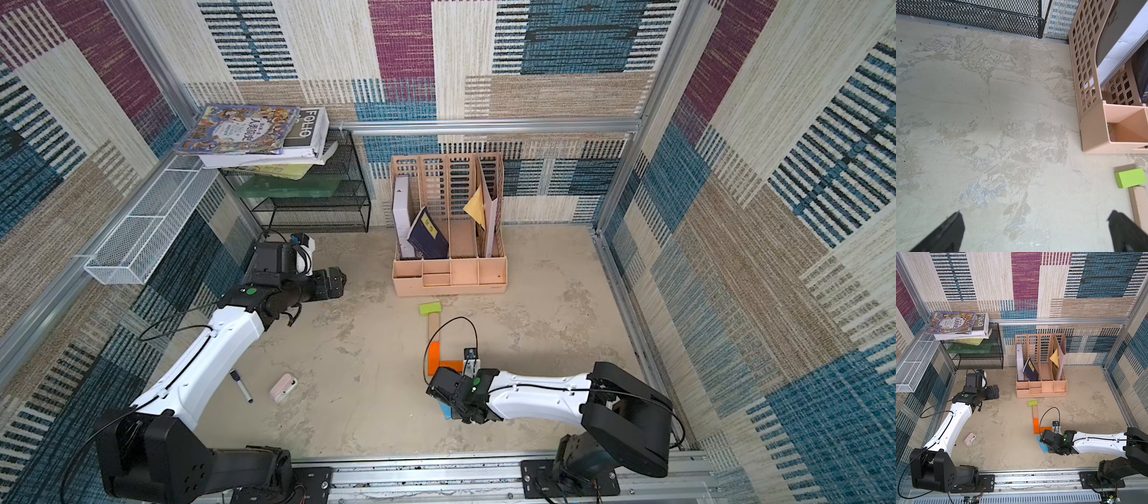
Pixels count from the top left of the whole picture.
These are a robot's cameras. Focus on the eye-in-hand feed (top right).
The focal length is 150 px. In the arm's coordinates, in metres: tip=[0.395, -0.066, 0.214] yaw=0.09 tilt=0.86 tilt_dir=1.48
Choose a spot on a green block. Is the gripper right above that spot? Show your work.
Green block: pixel (1130, 177)
Going straight down, the gripper lands at: (1019, 206)
Error right in the image: about 0.223 m
Error up in the image: about 0.049 m
Image right, in the arm's axes = (cos(yaw), sin(yaw)) = (cos(0.09), sin(0.09)) = (0.996, 0.090)
Image up, in the arm's axes = (-sin(yaw), cos(yaw)) = (-0.090, 0.996)
Move = error right * image right + error up * image up = 0.223 * (0.996, 0.090) + 0.049 * (-0.090, 0.996) = (0.218, 0.069) m
Target = tip + move = (0.395, -0.066) + (0.218, 0.069) = (0.613, 0.003) m
Length of the move = sqrt(0.218^2 + 0.069^2) = 0.229 m
Lined up (within 0.02 m)? 0.229 >= 0.02, so no
